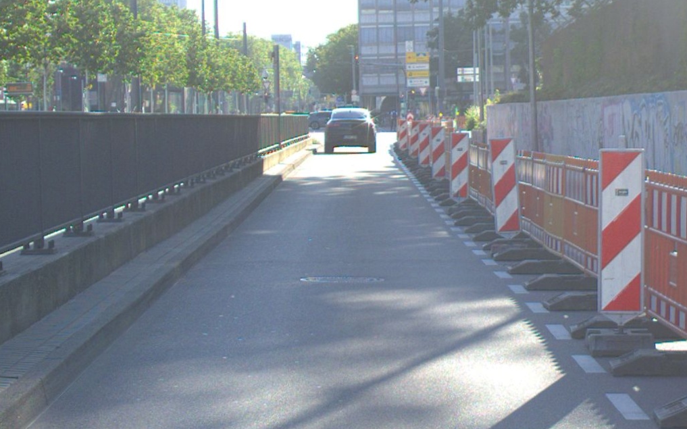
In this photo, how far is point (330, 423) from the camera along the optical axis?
11.6m

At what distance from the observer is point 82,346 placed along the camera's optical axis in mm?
13973

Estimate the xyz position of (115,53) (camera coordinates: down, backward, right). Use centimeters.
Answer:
(-538, -7746, -764)

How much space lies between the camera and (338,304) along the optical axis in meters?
18.7

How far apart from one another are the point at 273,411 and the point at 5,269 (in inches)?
105

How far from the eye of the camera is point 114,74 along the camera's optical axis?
77.8 m

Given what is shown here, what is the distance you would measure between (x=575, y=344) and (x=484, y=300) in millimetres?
3925

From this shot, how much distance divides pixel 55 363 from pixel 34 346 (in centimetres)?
92

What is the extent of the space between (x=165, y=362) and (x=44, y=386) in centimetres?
247

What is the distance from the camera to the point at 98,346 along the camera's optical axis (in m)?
14.0

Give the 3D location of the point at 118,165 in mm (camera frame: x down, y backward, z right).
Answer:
(-432, -20599, -1998)

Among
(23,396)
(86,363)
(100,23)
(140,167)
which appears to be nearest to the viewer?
(23,396)

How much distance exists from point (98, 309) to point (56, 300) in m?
1.59

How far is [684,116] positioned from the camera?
111 feet

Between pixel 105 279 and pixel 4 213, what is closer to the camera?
pixel 4 213

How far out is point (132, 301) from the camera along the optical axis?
1739 centimetres

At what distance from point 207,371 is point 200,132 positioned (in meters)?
16.9

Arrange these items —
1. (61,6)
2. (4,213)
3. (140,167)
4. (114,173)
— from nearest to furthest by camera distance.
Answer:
(4,213) → (114,173) → (140,167) → (61,6)

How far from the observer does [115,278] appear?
727 inches

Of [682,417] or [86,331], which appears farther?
[86,331]

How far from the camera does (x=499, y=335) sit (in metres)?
16.3

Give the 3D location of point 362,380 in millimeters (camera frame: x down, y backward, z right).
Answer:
(961, -13537, 111)
